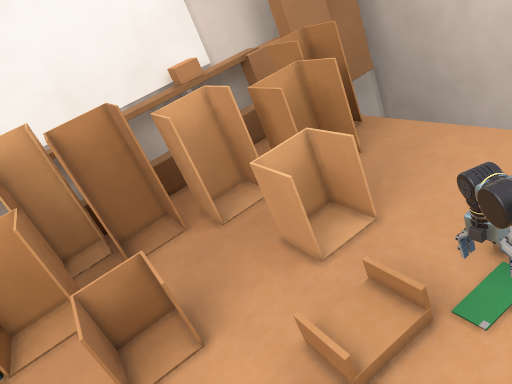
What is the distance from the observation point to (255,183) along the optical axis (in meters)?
2.234

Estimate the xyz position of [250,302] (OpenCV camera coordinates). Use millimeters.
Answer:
(-20, 402, 1448)

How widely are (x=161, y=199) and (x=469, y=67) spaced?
2.419 metres

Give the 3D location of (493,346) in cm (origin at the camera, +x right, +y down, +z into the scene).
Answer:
(58.7, 38.2, 98.3)

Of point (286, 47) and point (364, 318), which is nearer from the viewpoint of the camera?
point (364, 318)

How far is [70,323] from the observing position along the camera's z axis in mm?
1749

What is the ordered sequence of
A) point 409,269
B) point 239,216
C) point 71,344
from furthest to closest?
point 239,216
point 71,344
point 409,269

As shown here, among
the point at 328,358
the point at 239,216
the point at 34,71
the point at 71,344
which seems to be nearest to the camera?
the point at 328,358

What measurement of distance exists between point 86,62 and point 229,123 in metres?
1.144

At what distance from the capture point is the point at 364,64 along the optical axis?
3237 mm

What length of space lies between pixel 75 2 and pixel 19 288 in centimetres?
170.7

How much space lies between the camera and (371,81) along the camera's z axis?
12.298 ft

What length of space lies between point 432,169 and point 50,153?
6.812ft

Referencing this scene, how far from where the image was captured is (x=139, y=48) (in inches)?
104.77

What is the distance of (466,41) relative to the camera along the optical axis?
2.847m

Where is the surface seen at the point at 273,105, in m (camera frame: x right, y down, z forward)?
(0.084, -0.416, 1.912)

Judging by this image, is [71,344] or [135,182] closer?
[71,344]

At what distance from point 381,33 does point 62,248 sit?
9.834 feet

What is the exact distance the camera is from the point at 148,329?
59.65 inches

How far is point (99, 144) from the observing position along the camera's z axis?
81.39 inches

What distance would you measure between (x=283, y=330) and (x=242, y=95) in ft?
7.270

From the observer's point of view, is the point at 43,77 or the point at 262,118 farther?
the point at 43,77

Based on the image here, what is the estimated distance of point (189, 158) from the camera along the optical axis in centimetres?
183.2
